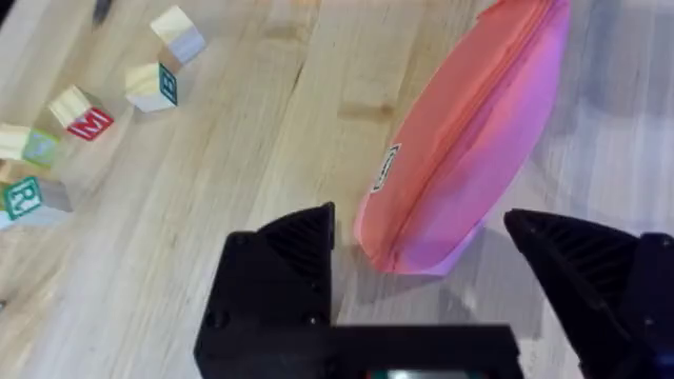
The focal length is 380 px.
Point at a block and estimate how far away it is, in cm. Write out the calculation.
Pixel: (174, 27)
Opposite edges: (166, 45), (193, 23)
Size in the image = sqrt((193 - 166)^2 + (45 - 23)^2) = 35 px
Real size: about 3.0 cm
Distance from the camera = focal length * real size / size in the image = 380 * 3.0 / 35 = 32.6 cm
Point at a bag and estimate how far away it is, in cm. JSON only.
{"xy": [464, 141], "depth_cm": 21.6}
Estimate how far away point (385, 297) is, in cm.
28.7
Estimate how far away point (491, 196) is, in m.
0.257
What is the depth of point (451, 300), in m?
0.282
